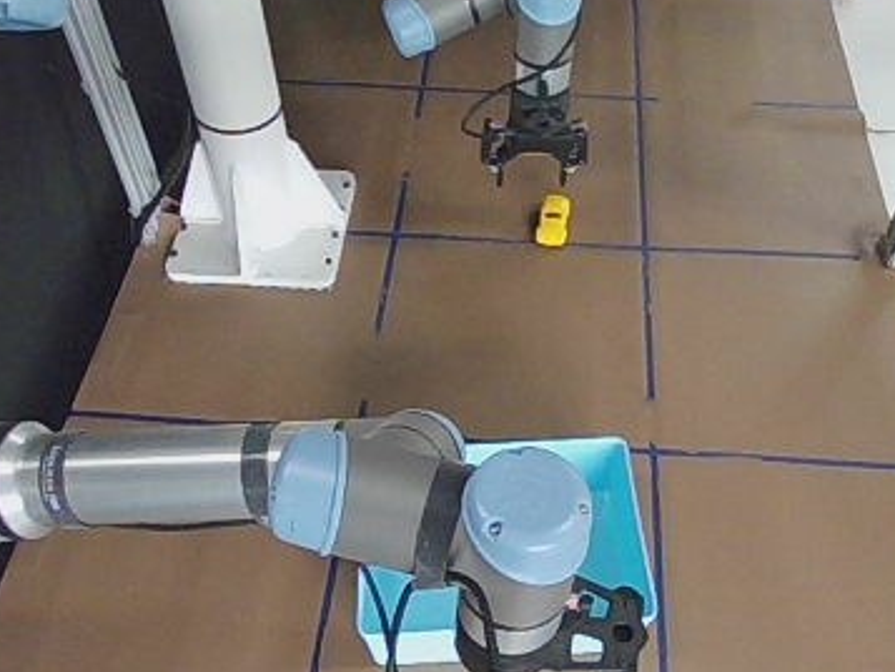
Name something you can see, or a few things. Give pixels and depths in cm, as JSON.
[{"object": "yellow beetle toy car", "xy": [552, 231], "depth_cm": 145.9}, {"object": "white pedestal column base", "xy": [254, 206], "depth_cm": 137.3}]
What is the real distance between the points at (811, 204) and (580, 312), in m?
0.466
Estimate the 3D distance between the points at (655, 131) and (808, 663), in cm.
100.5
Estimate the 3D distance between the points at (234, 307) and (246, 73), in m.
0.332
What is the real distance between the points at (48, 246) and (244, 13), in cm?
47.7
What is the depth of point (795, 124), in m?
1.645
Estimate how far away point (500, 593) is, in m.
0.560
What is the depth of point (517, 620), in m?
0.589
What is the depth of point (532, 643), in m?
0.625
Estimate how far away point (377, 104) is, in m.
1.685
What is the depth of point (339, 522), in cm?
55.1
